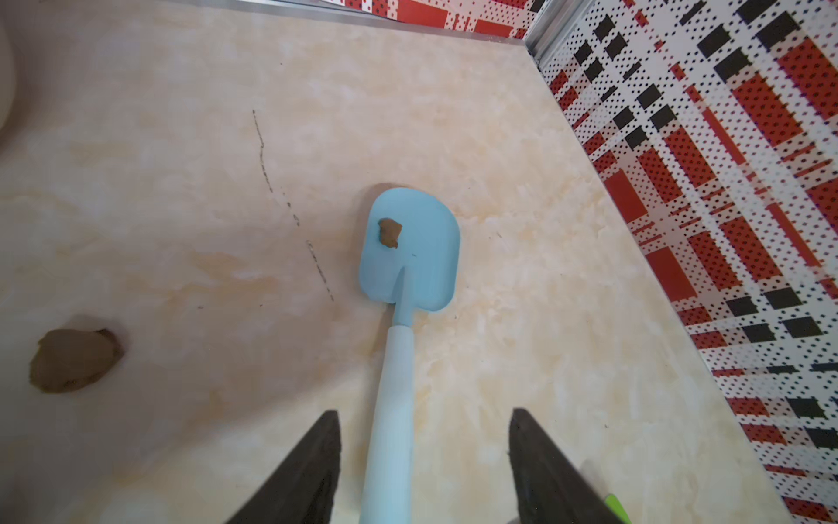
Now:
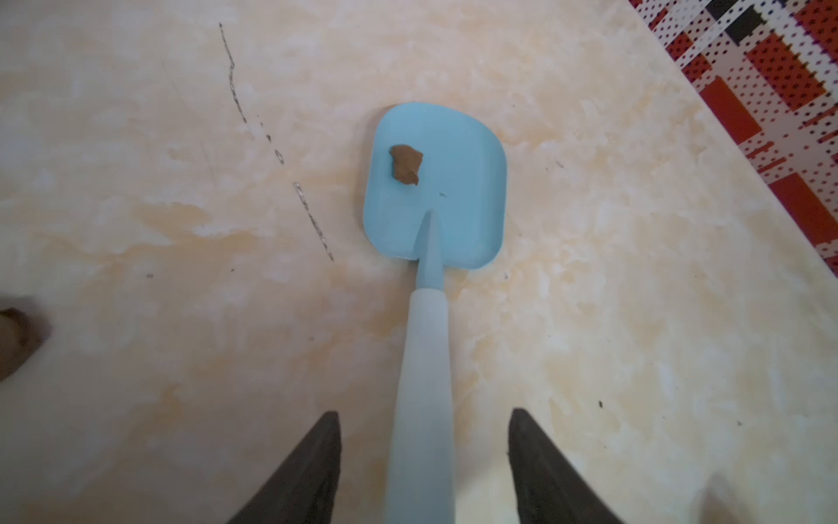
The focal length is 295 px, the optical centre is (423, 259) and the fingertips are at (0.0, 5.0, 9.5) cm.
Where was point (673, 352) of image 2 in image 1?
[566, 375]
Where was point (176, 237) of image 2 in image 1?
[220, 279]
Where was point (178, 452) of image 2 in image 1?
[221, 436]
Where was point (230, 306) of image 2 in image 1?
[259, 332]
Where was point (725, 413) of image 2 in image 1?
[597, 419]
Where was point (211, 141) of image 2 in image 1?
[246, 205]
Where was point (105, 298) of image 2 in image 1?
[168, 323]
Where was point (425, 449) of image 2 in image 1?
[395, 434]
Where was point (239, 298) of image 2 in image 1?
[266, 326]
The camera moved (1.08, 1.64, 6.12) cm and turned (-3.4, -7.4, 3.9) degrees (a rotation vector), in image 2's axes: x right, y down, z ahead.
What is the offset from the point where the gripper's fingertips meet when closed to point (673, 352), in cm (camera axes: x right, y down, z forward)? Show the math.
Same point in image 1: (566, 375)
Lens distortion: small
Without the rotation = (566, 375) rotated by (3.4, 7.4, -3.9) degrees = (620, 351)
Shift in x = 620 - 673 = -53 px
Pixels from centre = 620 - 423 = 197 px
Depth = (focal length * move right - pixels from centre * move ahead) / shift = (295 * 1.08 - 197 * 6.12) / (-53) = (318.6 - 1205.64) / (-53) = -887.04 / (-53) = 16.7 cm
Right of the camera ~ 14.2 cm
Down from the camera ~ 5.0 cm
From the fingertips = (right, down, depth) - fingertips = (14.2, 5.0, 16.7) - (0.0, 5.0, 9.5) = (14.2, 0.0, 7.2) cm
Would closing now pinch that exact spot? no
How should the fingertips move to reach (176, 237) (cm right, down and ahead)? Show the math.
Same point in image 1: (220, 279)
Lens distortion: small
Without the rotation = (220, 279) rotated by (3.4, 7.4, -3.9) degrees = (273, 272)
Shift in x = 273 - 176 = 97 px
Pixels from centre = 273 - 423 = -150 px
Depth = (focal length * move right - pixels from centre * move ahead) / shift = (295 * 1.08 - (-150) * 6.12) / 97 = (318.6 - (-918)) / 97 = 1236.6 / 97 = 12.7 cm
Right of the camera = (x - centre x) * depth / focal length = (176 - 423) * 12.7 / 295 = -10.6 cm
Down from the camera = (y - centre y) * depth / focal length = (237 - 259) * 12.7 / 295 = -0.9 cm
From the fingertips = (right, down, depth) - fingertips = (-10.6, -0.9, 12.7) - (0.0, 5.0, 9.5) = (-10.6, -5.9, 3.2) cm
Would closing now pinch that exact spot? no
